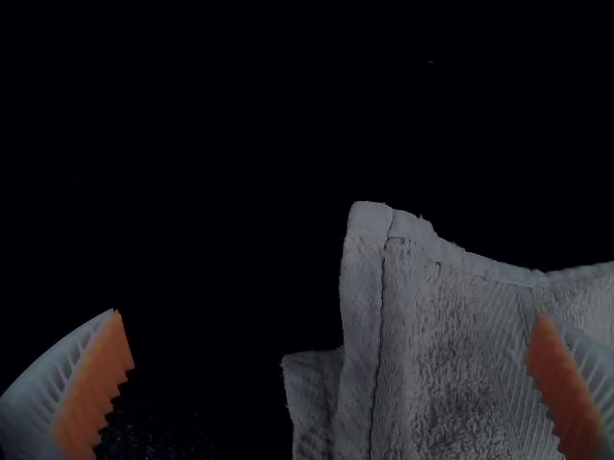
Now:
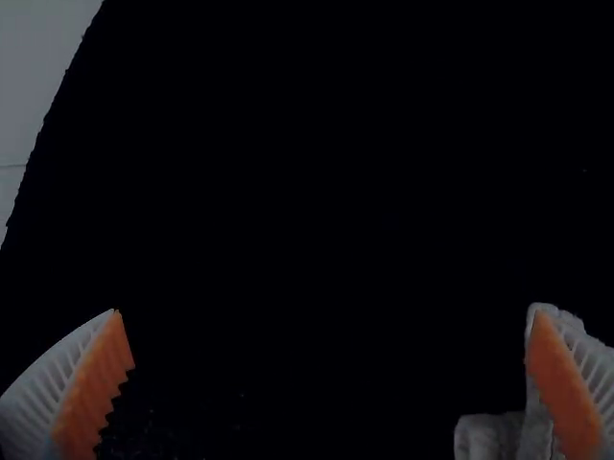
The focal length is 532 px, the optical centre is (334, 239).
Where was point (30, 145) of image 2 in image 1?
out of view
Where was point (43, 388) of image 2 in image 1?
on the gripper
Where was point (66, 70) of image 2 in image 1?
out of view
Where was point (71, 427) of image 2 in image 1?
on the gripper
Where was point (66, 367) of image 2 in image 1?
on the gripper
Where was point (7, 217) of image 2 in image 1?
out of view
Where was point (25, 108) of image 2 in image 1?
out of view
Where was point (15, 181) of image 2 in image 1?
out of view
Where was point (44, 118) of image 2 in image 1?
out of view
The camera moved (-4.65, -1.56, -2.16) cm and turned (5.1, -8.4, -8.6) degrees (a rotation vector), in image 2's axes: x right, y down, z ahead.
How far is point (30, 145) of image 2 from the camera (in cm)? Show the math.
Same point in image 1: out of view, so can't triangulate
Depth by eye ≈ 28.3 cm
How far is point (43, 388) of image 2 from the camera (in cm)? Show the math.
Same point in image 1: it moves with the camera, so can't triangulate
Depth by eye ≈ 8.7 cm
